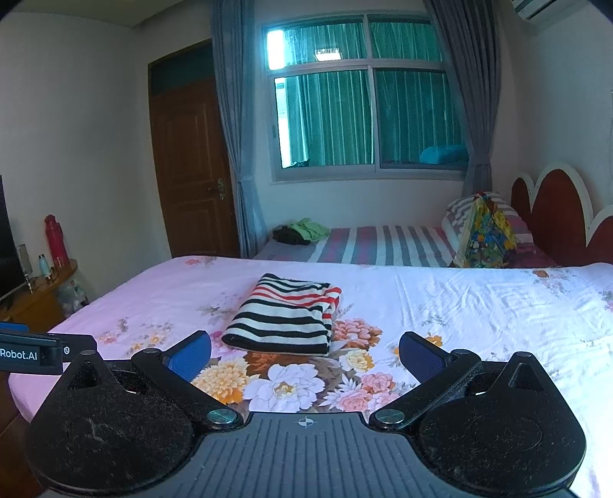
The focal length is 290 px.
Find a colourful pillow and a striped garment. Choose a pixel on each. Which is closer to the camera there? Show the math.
Colourful pillow: pixel (488, 244), depth ≈ 133.4 cm
Striped garment: pixel (284, 315), depth ≈ 64.3 cm
Compare the depths: 64.3 < 133.4
Closer to the camera: striped garment
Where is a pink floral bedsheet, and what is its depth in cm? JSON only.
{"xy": [422, 303], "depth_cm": 69.9}
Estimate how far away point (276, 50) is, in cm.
188.9
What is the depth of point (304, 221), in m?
2.04
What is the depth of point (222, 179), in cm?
230.1
